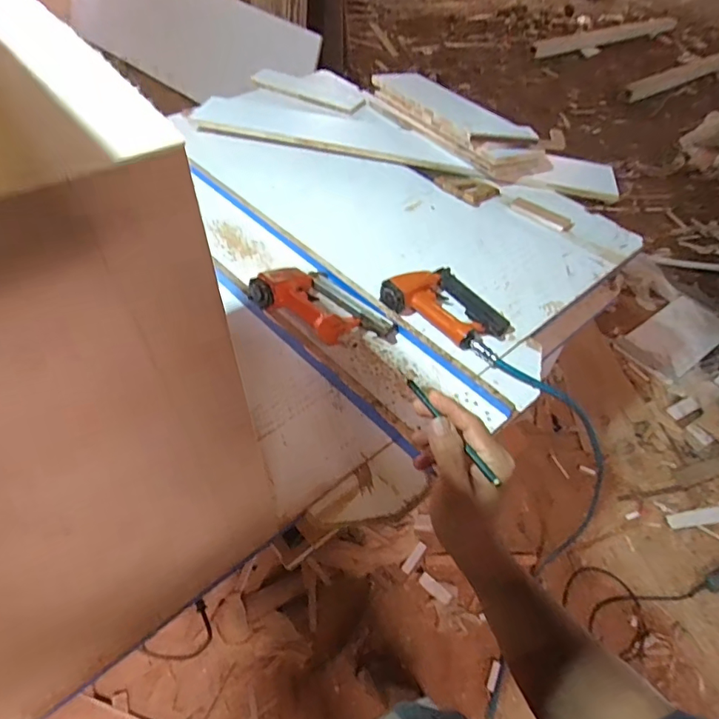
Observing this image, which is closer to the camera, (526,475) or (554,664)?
(554,664)

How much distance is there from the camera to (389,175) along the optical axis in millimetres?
1209

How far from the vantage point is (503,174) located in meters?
1.207

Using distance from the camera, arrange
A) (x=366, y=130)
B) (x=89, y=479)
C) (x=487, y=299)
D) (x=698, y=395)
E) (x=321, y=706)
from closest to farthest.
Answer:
(x=89, y=479), (x=487, y=299), (x=321, y=706), (x=366, y=130), (x=698, y=395)

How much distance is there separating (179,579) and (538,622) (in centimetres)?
39.4

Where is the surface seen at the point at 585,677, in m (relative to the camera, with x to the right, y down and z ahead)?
(0.179, 0.252, 0.375)

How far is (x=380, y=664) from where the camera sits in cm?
123.2

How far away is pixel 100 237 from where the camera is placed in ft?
0.870

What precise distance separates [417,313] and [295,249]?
29.0 centimetres

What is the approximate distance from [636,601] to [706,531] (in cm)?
33.8

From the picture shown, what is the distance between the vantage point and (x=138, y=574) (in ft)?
1.638

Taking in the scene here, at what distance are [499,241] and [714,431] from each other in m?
1.148

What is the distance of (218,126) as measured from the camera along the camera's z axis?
1357mm

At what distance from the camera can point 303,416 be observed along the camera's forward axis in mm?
798

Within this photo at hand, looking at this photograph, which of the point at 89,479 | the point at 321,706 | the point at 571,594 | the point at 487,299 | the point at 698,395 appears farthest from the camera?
the point at 698,395

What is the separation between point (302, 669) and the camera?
1.213 m

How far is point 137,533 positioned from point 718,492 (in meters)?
1.730

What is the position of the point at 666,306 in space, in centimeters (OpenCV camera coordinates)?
(124.9, -21.6, 198.4)

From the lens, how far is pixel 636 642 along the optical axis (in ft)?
4.063

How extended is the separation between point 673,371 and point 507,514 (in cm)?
89.4

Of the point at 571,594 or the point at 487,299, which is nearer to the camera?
the point at 487,299

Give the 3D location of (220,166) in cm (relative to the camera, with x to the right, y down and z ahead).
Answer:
(-34.1, -47.1, 122.1)

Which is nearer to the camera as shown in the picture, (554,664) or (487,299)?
(554,664)
